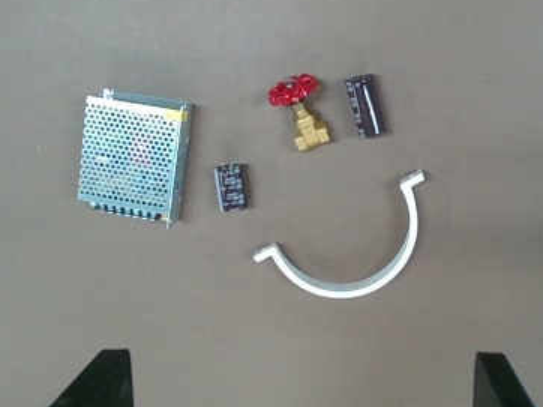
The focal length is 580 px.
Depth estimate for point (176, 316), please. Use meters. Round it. ~0.68 m
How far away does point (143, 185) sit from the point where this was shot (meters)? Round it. ~0.62 m
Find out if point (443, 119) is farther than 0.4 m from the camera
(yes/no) yes
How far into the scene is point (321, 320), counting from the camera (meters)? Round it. ~0.66 m
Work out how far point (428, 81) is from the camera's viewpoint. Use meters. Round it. ~0.58 m
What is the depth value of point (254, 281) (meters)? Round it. ~0.66 m
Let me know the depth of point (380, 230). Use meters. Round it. ~0.62 m
